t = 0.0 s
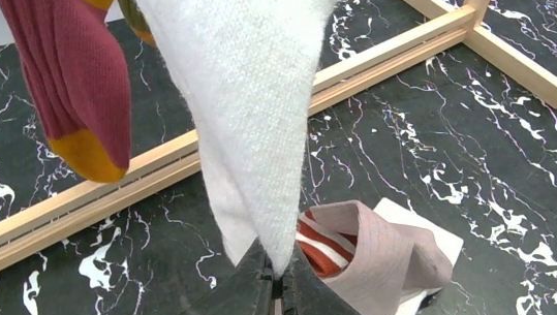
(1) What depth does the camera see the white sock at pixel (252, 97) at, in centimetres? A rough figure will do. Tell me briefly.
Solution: Roughly 11 centimeters from the viewpoint.
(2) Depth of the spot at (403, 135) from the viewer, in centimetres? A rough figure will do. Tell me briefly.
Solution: It's roughly 44 centimeters from the lens.
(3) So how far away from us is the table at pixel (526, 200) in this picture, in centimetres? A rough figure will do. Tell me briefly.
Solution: The depth is 39 centimeters.
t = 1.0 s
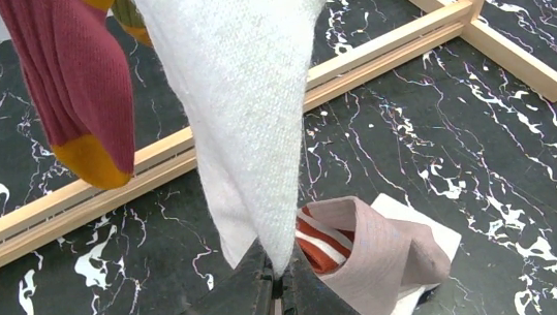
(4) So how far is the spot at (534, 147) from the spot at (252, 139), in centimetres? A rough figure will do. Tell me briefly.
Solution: Close to 40 centimeters.
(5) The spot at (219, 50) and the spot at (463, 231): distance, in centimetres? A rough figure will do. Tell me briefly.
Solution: That's roughly 33 centimeters.
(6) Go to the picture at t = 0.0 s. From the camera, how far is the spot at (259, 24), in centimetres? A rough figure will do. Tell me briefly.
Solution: 10 centimeters from the camera.
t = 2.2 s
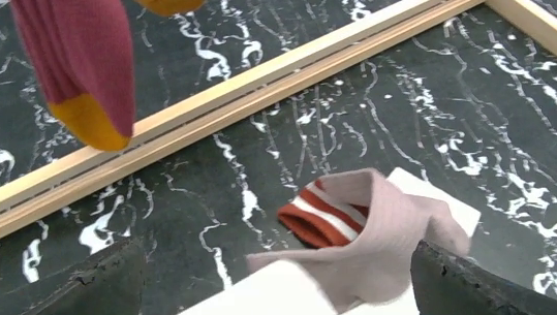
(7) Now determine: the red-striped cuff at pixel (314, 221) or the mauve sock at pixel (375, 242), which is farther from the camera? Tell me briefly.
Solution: That's the red-striped cuff.
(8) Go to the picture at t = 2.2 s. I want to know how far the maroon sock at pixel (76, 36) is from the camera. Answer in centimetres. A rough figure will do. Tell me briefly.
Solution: The camera is 25 centimeters from the maroon sock at pixel (76, 36).
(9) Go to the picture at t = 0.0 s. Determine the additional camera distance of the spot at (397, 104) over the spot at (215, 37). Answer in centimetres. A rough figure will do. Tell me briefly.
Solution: Approximately 37 centimeters.
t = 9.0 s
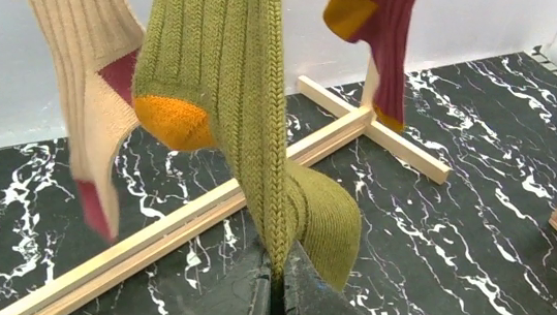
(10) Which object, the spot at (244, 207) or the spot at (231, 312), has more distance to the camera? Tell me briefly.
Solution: I think the spot at (244, 207).
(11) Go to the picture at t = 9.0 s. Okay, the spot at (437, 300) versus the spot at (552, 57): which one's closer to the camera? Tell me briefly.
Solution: It looks like the spot at (437, 300) is nearer.
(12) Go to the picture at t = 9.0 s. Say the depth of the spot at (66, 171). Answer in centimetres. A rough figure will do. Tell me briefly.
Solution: The depth is 56 centimeters.
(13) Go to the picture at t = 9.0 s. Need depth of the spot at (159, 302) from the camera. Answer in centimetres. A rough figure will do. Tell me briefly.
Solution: Around 44 centimeters.
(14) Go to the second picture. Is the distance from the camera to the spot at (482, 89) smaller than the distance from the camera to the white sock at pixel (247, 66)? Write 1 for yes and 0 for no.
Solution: 0
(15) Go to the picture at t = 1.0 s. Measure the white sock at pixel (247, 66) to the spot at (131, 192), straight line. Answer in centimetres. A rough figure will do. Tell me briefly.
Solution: Just about 32 centimeters.
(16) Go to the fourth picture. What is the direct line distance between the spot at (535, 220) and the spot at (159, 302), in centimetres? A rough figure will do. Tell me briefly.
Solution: About 45 centimeters apart.
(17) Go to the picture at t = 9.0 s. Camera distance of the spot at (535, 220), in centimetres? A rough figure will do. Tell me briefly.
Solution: 53 centimeters, roughly.
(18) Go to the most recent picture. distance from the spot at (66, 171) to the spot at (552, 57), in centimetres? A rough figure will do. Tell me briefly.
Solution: It comes to 88 centimeters.
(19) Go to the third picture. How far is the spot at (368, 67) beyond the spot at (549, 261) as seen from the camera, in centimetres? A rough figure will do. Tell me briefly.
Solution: 12 centimeters behind.
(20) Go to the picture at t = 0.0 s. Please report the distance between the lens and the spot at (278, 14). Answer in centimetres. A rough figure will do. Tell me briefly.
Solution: It's roughly 10 centimeters from the lens.
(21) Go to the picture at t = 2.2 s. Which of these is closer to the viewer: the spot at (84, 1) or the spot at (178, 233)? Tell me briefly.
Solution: That would be the spot at (84, 1).
